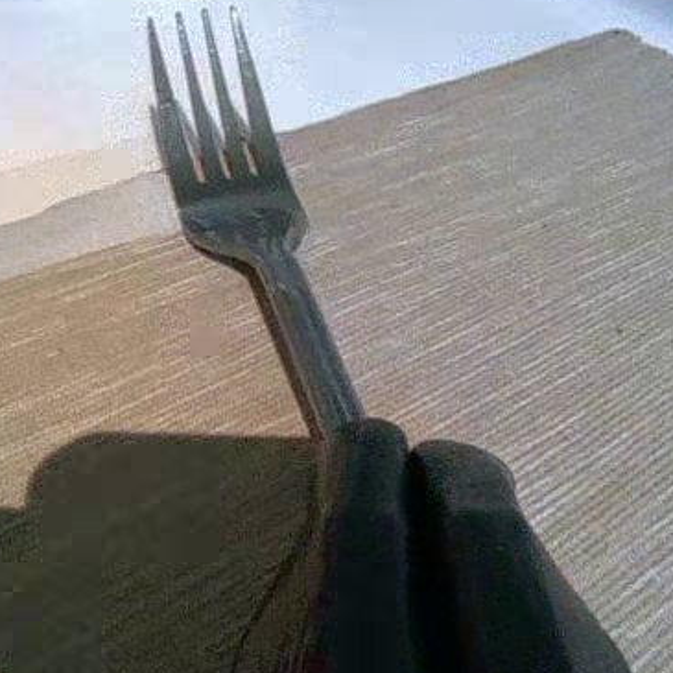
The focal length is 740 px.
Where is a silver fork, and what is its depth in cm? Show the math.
Pixel: (240, 212)
Edges: (191, 243), (301, 206)
Size in pixels = sqrt((301 - 191)^2 + (243 - 206)^2) = 116 px
Physical size: about 2.5 cm
Distance = focal length * physical size / size in pixels = 740 * 2.5 / 116 = 15.9 cm
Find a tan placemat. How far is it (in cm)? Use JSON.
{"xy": [602, 271], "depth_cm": 14.8}
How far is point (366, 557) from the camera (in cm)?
7.1
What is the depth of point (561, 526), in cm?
11.1
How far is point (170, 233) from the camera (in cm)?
15.2
